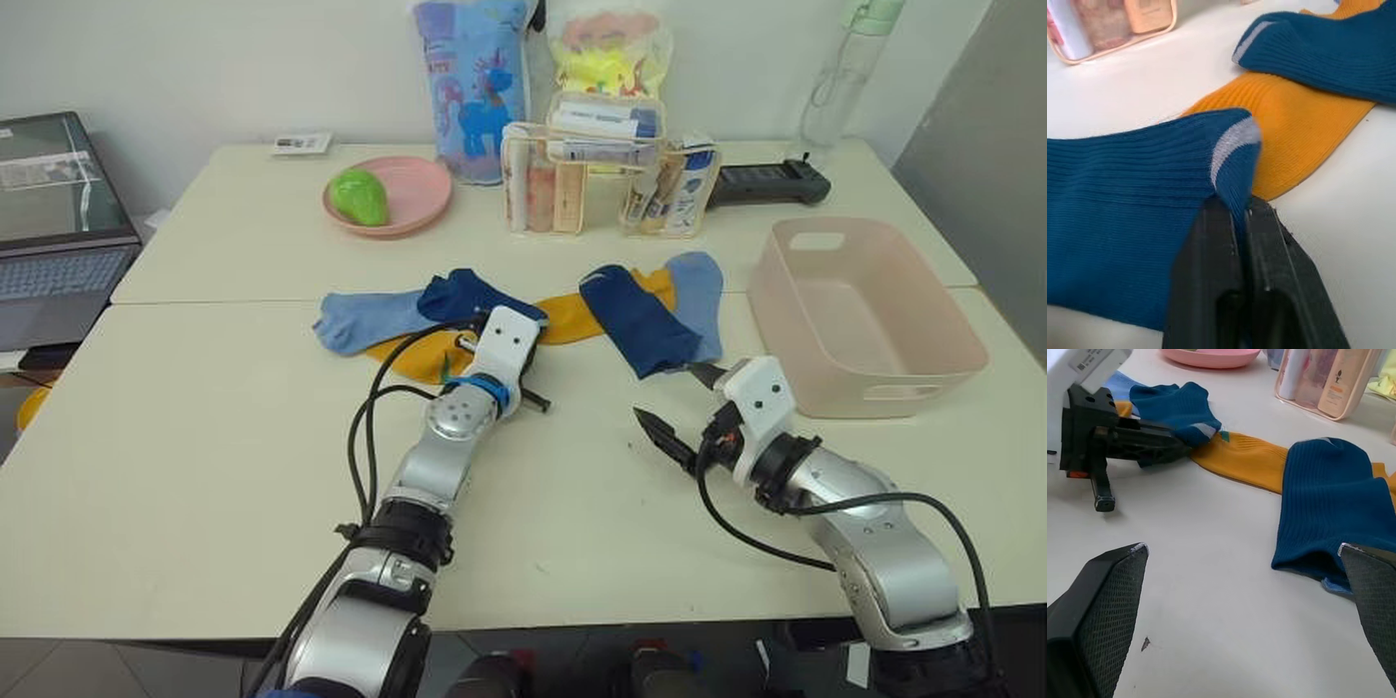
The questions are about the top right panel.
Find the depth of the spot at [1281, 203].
Close to 11.0 cm.
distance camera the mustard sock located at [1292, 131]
It's about 12.8 cm away.
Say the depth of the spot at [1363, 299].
The camera is 8.5 cm from the spot at [1363, 299].
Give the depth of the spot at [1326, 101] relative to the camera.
Somewhere near 14.4 cm.
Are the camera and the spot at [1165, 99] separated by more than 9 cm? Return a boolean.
True
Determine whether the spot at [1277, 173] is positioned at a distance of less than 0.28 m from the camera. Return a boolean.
True
